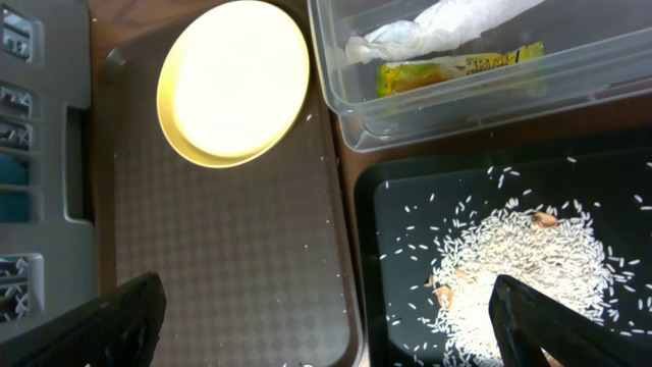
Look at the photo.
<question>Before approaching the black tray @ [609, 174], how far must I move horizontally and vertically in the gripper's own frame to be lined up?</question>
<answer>Right 21.7 cm and down 2.7 cm</answer>
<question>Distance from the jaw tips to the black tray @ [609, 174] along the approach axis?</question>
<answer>About 15.8 cm</answer>
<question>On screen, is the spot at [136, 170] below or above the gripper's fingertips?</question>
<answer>Above</answer>
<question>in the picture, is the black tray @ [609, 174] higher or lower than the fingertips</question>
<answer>Higher</answer>
